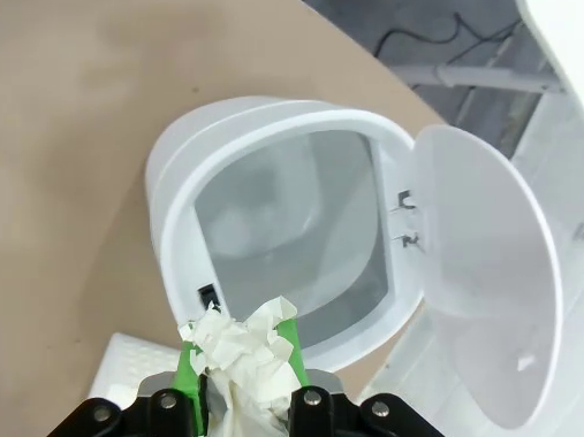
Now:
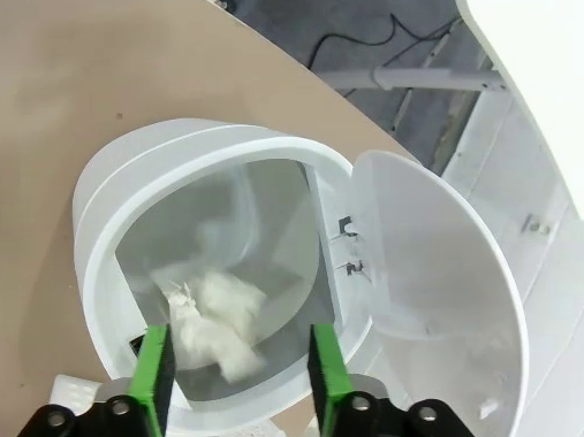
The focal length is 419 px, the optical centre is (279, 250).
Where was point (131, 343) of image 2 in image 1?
[200, 290]
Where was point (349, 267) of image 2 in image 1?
[405, 239]
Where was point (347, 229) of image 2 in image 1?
[405, 202]
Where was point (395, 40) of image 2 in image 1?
[459, 40]
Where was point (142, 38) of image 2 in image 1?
[218, 19]
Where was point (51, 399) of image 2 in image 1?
[103, 361]
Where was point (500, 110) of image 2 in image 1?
[559, 115]
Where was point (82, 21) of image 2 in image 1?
[161, 0]
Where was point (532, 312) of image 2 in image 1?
[580, 321]
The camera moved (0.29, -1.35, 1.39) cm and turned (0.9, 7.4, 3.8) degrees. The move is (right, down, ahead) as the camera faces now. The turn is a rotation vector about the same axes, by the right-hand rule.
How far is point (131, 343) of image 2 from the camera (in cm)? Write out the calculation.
Match in image 1: (200, 290)
Lens distortion: too large to triangulate
Depth ~ 15.3 cm
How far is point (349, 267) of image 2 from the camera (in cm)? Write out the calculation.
Match in image 1: (405, 239)
Lens distortion: small
Without the rotation = (405, 239) rotated by (-0.9, -7.4, -3.8) degrees = (347, 239)
Parallax in y = 239 - 267 = -28 px
Pixels from centre = 239 - 250 = -11 px
Depth = (focal length * move down - pixels from centre * move ahead) / parallax = (419 * (-1.35) - (-11) * 1.39) / (-28) = (-565.65 - (-15.29)) / (-28) = -550.36 / (-28) = 19.7 cm
